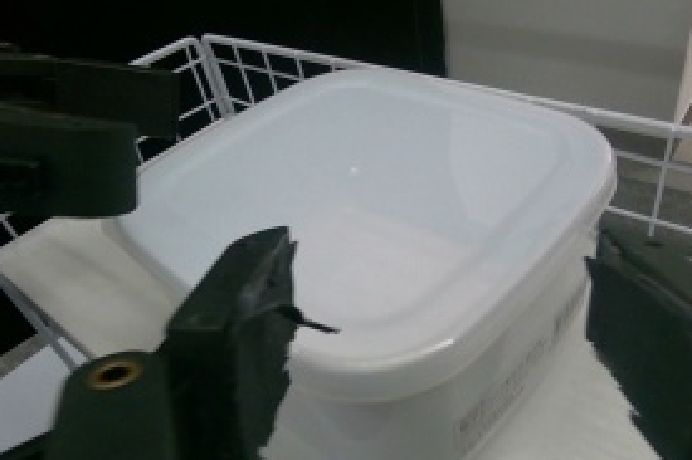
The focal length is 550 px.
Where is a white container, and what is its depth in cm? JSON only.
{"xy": [436, 187], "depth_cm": 14.9}
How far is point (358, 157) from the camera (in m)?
0.166
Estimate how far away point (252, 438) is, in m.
0.080
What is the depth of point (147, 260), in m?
0.144
